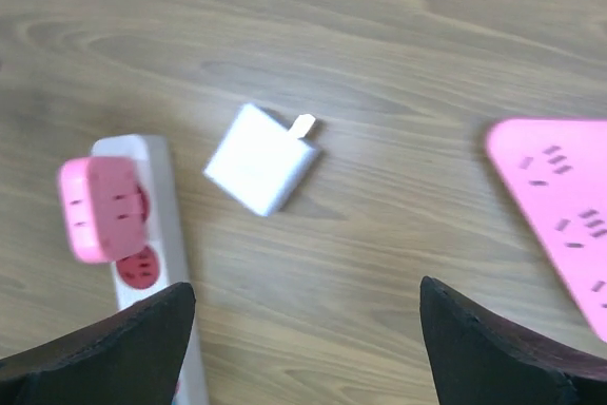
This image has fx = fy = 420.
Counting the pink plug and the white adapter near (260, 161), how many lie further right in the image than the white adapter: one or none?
None
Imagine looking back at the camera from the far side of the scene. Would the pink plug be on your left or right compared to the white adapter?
Right
